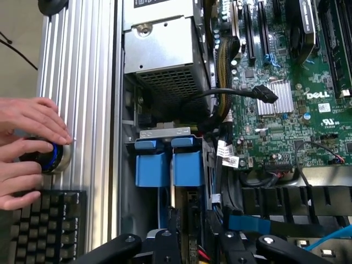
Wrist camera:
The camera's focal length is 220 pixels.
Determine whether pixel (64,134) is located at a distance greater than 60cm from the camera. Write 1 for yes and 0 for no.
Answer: 0
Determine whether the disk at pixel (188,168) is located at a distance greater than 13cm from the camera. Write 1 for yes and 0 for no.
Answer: 1
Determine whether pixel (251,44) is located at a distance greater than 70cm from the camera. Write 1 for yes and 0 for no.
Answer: 0
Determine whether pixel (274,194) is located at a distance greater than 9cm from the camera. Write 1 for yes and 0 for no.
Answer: 1
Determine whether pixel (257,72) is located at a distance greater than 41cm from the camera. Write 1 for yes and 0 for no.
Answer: 0
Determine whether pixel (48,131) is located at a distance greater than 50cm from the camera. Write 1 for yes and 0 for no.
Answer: 0
